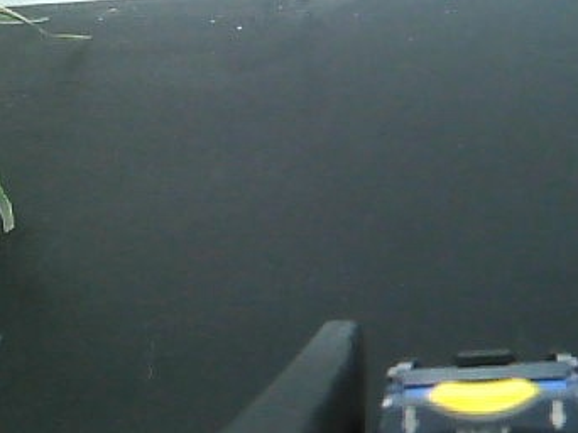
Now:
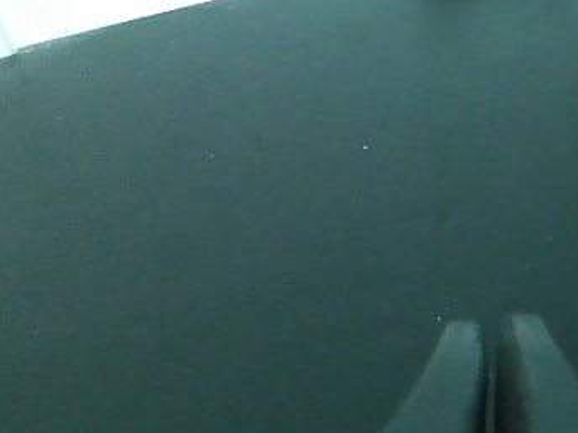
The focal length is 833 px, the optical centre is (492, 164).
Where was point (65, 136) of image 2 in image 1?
[334, 89]
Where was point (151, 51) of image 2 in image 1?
[424, 18]
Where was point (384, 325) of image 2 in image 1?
out of view
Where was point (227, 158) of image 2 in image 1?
[473, 152]
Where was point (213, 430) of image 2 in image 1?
out of view
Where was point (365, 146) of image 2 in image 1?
out of view
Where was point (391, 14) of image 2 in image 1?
out of view
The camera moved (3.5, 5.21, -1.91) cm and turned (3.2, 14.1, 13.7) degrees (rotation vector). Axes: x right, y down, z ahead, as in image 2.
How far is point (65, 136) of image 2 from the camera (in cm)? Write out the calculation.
Same point in image 1: (334, 89)
Lens distortion: small
Without the rotation = (334, 89) rotated by (-3.2, -14.1, -13.7) degrees = (100, 200)
Shift in y = 200 − 136 = 64 px
Pixels from centre = 200 − 164 = 36 px
Depth = (focal length × move down − pixels from centre × move ahead) ÷ shift = (833 × 5.21 − 36 × (-1.91)) ÷ 64 = (4339.93 − (-68.76)) ÷ 64 = 4408.69 ÷ 64 = 68.9 cm
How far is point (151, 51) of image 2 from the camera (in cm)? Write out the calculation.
Same point in image 1: (424, 18)
Lens distortion: small
Without the rotation = (424, 18) rotated by (-3.2, -14.1, -13.7) degrees = (183, 105)
Shift in y = 105 − 51 = 54 px
Pixels from centre = 105 − 164 = -59 px
Depth = (focal length × move down − pixels from centre × move ahead) ÷ shift = (833 × 5.21 − (-59) × (-1.91)) ÷ 54 = (4339.93 − 112.69) ÷ 54 = 4227.24 ÷ 54 = 78.3 cm
